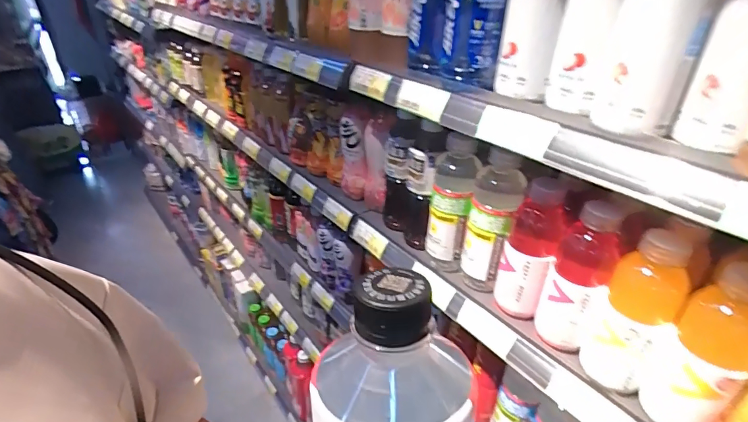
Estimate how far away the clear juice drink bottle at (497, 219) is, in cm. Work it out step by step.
Endpoints: (512, 152), (468, 286)
Physical size ≈ 19.6 cm
Size in pixels = √((512 - 468)² + (286 - 152)²) = 141 px
Focal length ≈ 420 px
Depth = focal length · physical size / size in pixels = 420 · 19.6 / 141 = 58.4 cm
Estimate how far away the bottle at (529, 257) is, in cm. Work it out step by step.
Endpoints: (556, 178), (506, 314)
Physical size ≈ 18.6 cm
Size in pixels = √((556 - 506)² + (314 - 178)²) = 145 px
Depth = focal length · physical size / size in pixels = 420 · 18.6 / 145 = 53.9 cm
